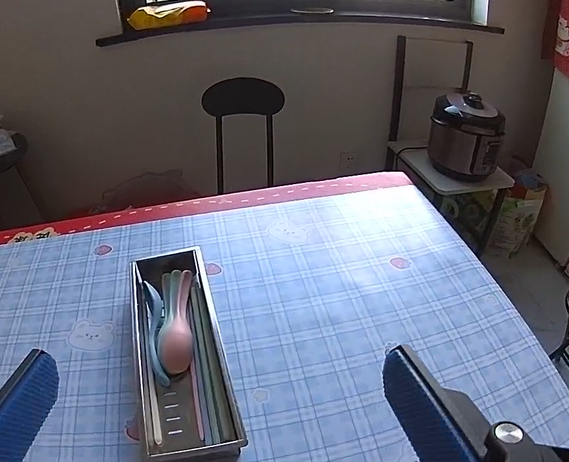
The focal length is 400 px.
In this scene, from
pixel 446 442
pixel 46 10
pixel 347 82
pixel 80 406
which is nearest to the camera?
pixel 446 442

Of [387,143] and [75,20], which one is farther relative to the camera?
[387,143]

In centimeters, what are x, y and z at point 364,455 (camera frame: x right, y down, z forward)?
(8.8, 22.1, 35.5)

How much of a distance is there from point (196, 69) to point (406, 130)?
885mm

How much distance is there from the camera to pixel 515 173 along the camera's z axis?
166.7 centimetres

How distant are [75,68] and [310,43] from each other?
0.799 meters

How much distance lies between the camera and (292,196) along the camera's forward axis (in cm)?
71.3

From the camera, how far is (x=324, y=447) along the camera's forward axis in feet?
1.190

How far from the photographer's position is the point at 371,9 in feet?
4.581

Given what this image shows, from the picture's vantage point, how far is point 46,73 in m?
1.082

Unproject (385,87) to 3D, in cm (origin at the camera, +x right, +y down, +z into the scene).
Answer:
(40.7, -55.1, 146.9)

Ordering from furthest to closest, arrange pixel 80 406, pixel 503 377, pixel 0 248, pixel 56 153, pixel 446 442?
1. pixel 56 153
2. pixel 0 248
3. pixel 503 377
4. pixel 80 406
5. pixel 446 442

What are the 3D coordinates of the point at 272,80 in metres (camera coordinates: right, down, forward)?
(-0.030, -0.522, 1.335)

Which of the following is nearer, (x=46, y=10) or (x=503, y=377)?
(x=503, y=377)

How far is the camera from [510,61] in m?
1.526

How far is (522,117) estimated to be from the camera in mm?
1718

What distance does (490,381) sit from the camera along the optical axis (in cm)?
41.4

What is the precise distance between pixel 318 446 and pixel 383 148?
144.0 centimetres

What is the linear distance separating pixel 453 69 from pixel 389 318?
1394 mm

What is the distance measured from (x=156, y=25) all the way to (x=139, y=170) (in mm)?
523

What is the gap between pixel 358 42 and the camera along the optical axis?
133.3cm

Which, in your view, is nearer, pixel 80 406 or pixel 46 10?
pixel 80 406

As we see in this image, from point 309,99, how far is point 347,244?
3.096 feet
